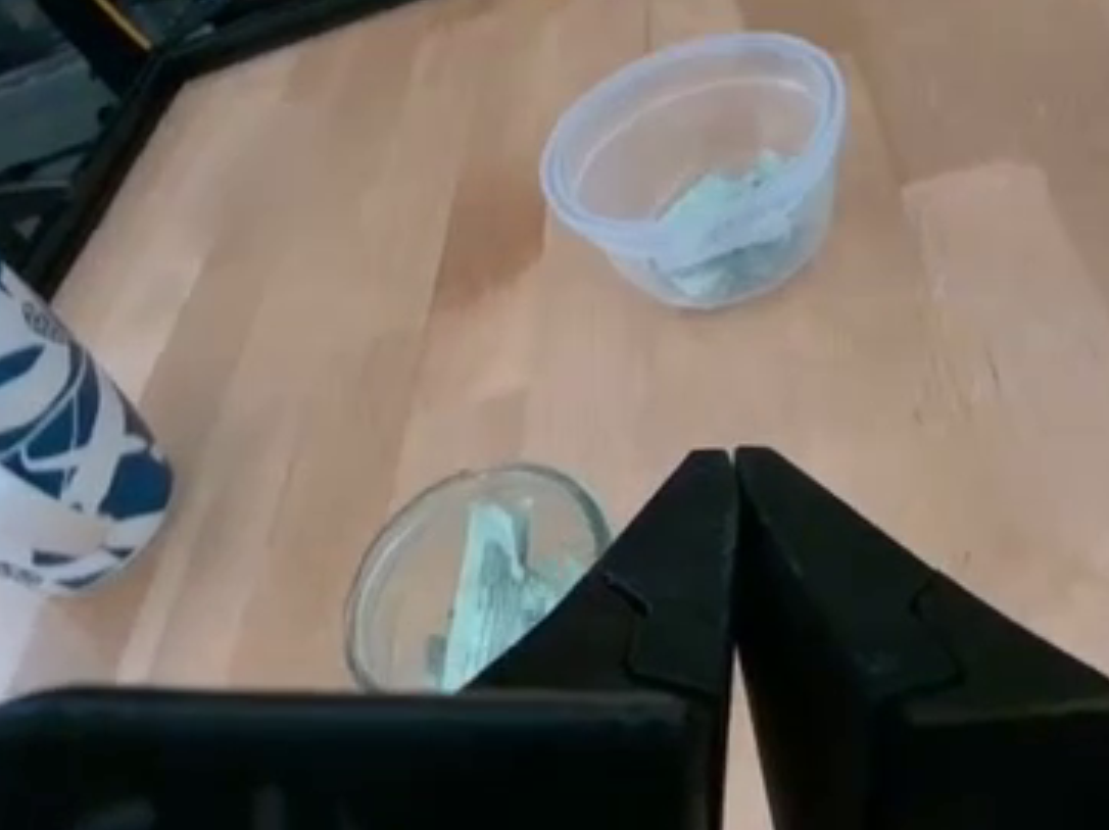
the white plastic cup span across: 3.9 inches
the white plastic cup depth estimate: 14.6 inches
